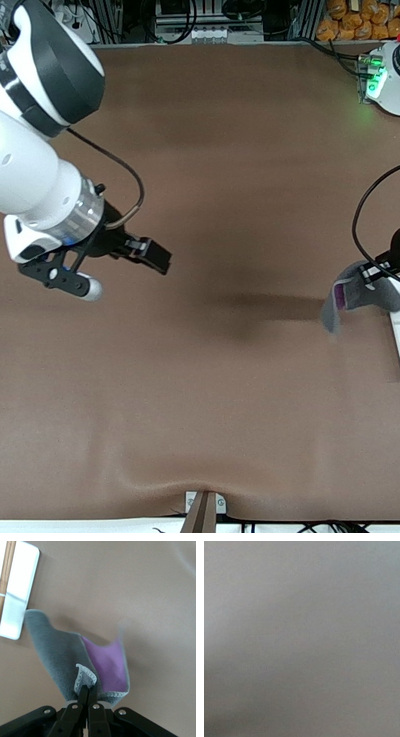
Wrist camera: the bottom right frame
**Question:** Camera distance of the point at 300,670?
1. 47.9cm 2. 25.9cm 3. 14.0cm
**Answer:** 1.

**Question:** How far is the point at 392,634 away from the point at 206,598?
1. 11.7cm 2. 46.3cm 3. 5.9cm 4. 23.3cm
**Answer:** 4.

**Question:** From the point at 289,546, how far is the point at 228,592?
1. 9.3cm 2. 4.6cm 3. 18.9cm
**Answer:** 1.

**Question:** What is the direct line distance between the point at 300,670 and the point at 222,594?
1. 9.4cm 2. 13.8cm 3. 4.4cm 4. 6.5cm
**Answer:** 2.

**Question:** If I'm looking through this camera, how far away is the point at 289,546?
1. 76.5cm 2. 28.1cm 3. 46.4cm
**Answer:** 3.

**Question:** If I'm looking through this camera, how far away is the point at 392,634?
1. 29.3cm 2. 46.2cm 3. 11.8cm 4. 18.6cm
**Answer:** 2.

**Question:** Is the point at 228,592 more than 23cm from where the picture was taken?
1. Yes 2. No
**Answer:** 1.

